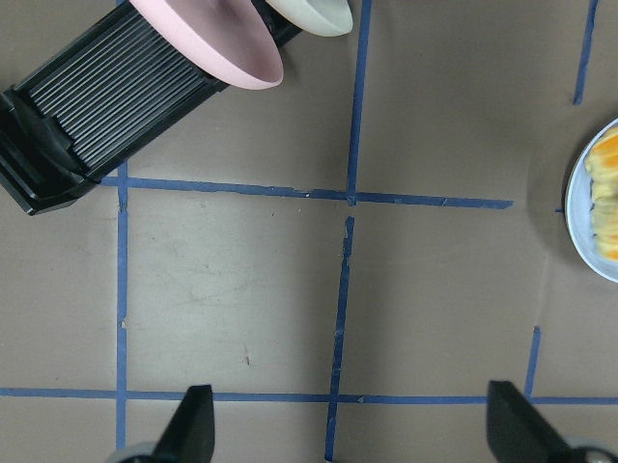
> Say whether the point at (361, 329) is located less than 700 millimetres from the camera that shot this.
Yes
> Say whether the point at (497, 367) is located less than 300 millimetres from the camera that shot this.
No
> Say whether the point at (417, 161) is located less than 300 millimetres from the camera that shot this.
No
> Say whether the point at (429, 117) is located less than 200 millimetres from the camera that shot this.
No
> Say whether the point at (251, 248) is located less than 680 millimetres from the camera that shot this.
Yes
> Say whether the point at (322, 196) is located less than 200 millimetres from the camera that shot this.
No
